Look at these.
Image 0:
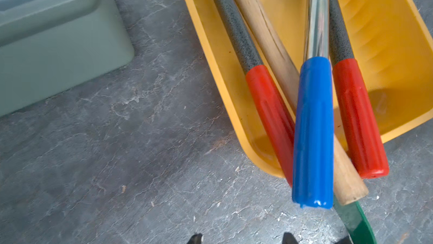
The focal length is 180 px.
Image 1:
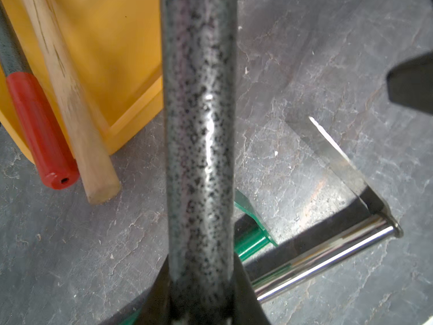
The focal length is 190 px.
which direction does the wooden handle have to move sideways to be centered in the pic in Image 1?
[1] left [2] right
[2] right
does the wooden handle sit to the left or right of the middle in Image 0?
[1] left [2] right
[2] right
